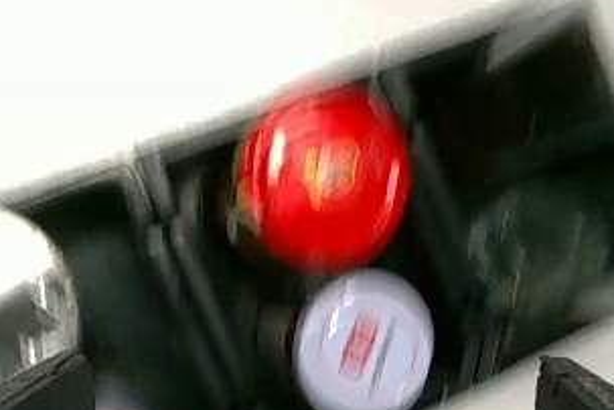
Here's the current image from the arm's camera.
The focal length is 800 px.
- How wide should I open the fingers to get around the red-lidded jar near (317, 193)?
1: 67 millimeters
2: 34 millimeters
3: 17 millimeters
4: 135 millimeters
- 1
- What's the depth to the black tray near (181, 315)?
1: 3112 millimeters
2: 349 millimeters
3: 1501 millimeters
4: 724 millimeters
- 2
